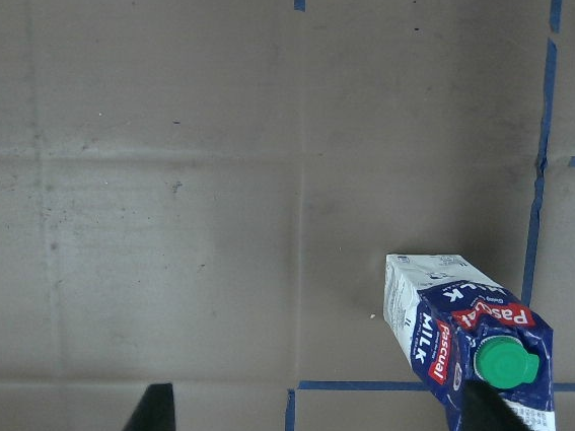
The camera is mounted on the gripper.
Operator: Is the camera more than 100 centimetres away from the spot at column 258, row 78? (yes/no)
Robot: No.
Operator: Estimate how far from the lens the spot at column 95, row 136 is. Measure in cm.
Robot: 44.1
Operator: Now find how far the spot at column 478, row 243 is from the spot at column 451, row 248. Measure in cm.
Robot: 2.6
Operator: If you stretched a string from the spot at column 258, row 78 straight to the spot at column 95, row 136, how long would it be in cm?
Robot: 16.2
Operator: What's the camera's distance to the spot at column 404, row 246 in cm?
Robot: 46.5
Operator: what is distance of the spot at column 257, row 374 to the camera
Measure in cm.
Robot: 48.4
Operator: Is distance camera to the spot at column 451, row 248 smaller than 30 centimetres? (yes/no)
Robot: No.
